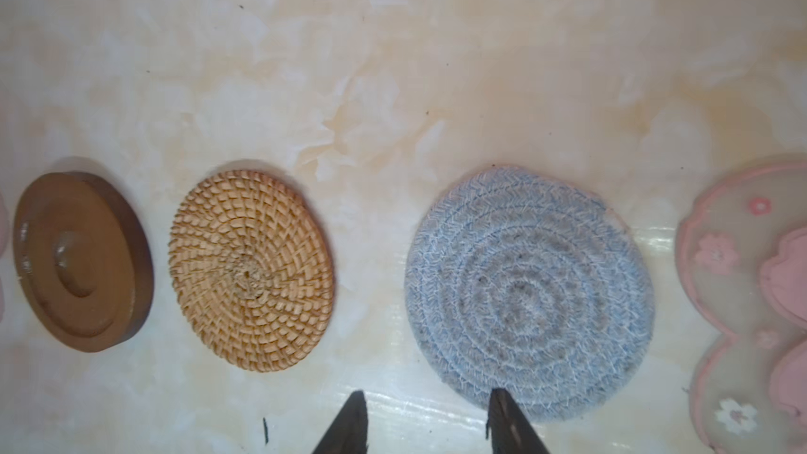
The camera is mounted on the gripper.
| the grey-blue coaster @ [528, 294] left or right of hand | right |
| the grey-blue coaster @ [528, 294] forward offset from fingertips along the tool axis | 5.3 centimetres |
